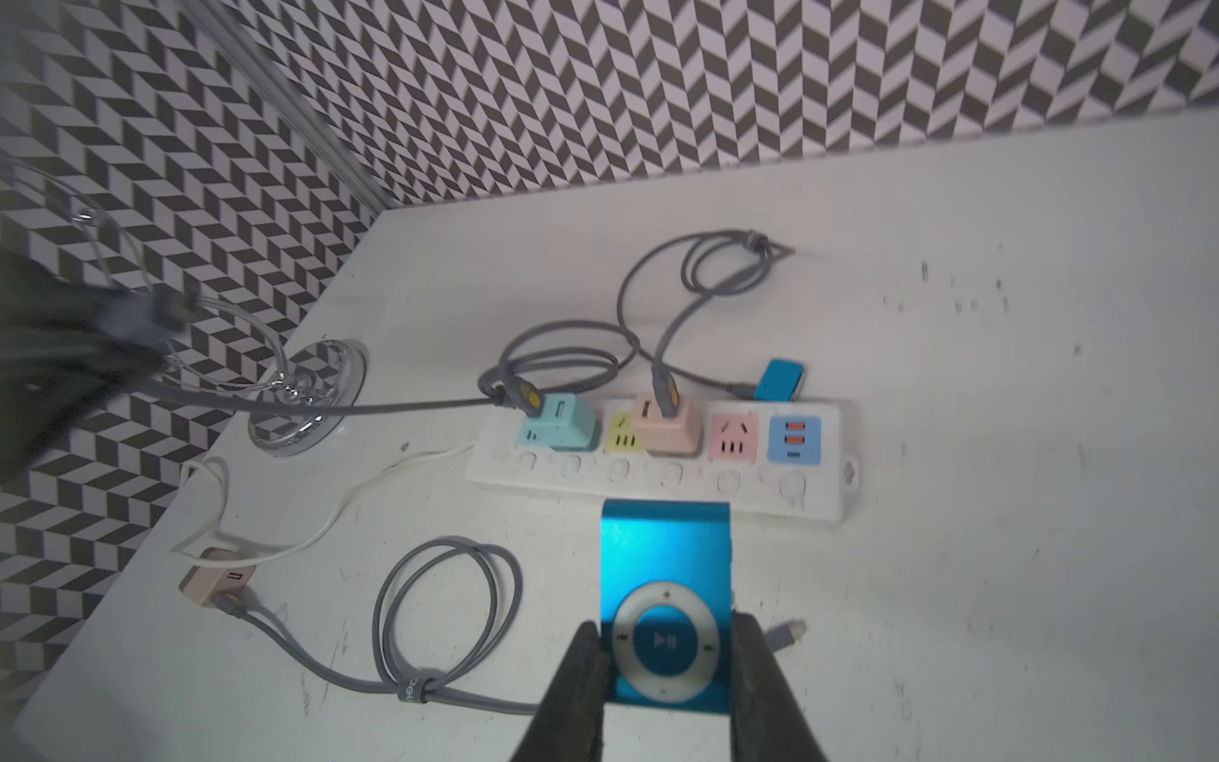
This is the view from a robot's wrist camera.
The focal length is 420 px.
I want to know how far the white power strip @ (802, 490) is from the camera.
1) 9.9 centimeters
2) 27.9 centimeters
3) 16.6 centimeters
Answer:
2
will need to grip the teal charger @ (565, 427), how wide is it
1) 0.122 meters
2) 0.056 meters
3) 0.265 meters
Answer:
2
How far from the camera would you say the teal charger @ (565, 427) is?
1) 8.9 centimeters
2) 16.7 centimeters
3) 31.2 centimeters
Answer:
3
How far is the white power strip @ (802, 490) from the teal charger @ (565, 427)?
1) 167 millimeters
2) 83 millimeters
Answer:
1
